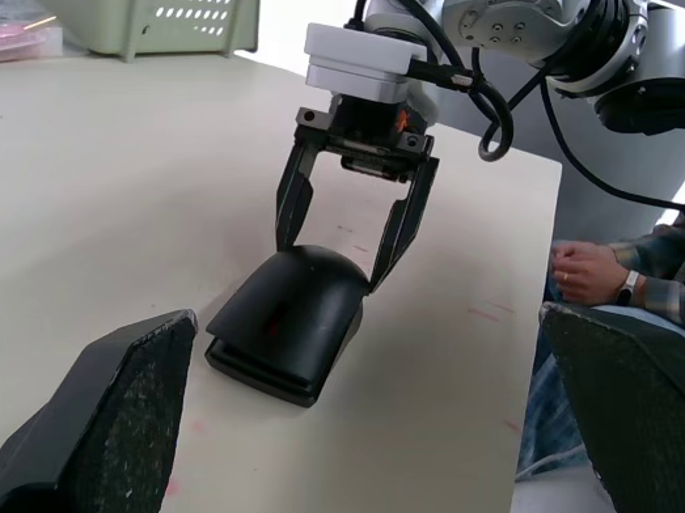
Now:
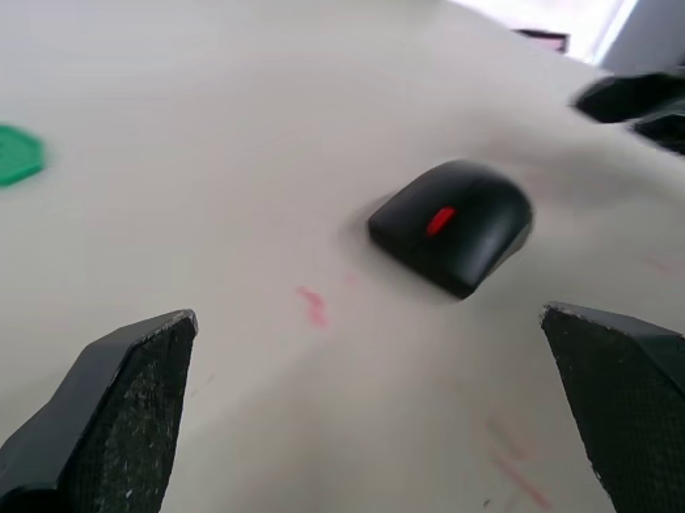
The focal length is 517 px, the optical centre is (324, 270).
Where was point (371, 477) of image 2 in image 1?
out of view
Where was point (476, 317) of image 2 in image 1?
[323, 424]
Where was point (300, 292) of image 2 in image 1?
hidden
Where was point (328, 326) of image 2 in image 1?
[178, 486]
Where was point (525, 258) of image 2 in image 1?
[362, 341]
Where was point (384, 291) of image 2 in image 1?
[231, 423]
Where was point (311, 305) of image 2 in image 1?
hidden
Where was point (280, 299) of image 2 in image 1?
hidden
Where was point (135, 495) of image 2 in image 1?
on the gripper
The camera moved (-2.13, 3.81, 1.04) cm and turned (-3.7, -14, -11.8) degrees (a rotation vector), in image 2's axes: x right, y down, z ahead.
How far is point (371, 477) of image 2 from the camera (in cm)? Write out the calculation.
Match in image 1: out of view, so can't triangulate
Estimated depth ≈ 14.7 cm
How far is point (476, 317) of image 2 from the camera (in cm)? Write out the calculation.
Match in image 1: (323, 424)
Lens distortion: small
Without the rotation = (323, 424) rotated by (3.7, 14, 11.8) degrees = (421, 401)
Parallax in y = 401 − 317 = 84 px
Pixels from centre = 401 − 270 = 131 px
Depth = (focal length × move down − pixels from centre × move ahead) ÷ parallax = (517 × 3.81 − 131 × 1.04) ÷ 84 = (1969.77 − 136.24) ÷ 84 = 1833.53 ÷ 84 = 21.8 cm
